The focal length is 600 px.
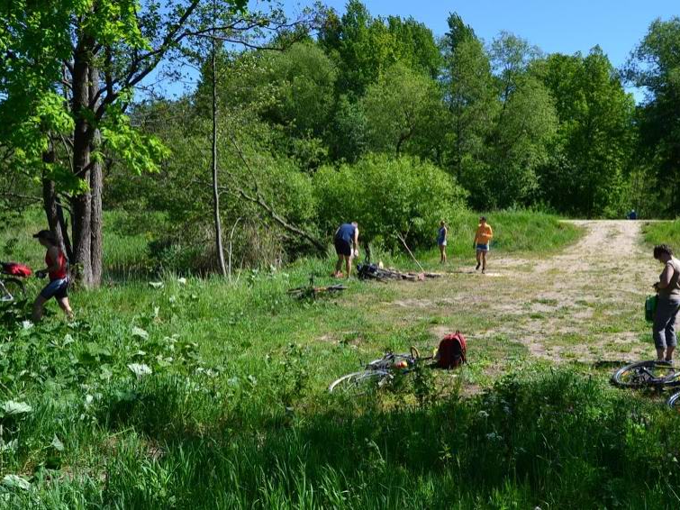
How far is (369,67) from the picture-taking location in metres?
54.8

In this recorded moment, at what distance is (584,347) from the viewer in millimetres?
9180

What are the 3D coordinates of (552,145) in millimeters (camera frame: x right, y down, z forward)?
(15926, -8201, 44736)

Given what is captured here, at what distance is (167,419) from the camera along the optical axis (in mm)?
5244

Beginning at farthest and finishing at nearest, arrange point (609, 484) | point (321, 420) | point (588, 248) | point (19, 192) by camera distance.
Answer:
point (588, 248), point (19, 192), point (321, 420), point (609, 484)

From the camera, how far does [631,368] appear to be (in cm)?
718

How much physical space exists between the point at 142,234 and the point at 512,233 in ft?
51.8

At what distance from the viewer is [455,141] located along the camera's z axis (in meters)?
39.6

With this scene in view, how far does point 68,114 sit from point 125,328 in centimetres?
423

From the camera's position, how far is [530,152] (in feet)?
128

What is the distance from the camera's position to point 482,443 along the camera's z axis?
436 centimetres

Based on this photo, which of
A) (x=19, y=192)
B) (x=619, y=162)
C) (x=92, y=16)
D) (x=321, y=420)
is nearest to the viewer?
(x=321, y=420)

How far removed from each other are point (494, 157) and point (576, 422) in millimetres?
36587

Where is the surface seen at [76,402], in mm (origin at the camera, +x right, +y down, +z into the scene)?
(-2275, 1270, 5237)

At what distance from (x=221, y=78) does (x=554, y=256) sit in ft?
45.1

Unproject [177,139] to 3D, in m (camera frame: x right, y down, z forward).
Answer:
(-5.24, -3.74, 19.55)

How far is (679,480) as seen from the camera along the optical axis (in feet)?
12.7

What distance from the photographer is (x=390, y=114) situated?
133 ft

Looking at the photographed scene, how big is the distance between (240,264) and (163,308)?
7801 millimetres

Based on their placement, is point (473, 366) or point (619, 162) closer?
point (473, 366)

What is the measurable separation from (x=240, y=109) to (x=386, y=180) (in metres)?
6.82

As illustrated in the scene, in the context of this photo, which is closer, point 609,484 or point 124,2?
point 609,484

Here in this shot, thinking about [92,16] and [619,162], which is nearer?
[92,16]
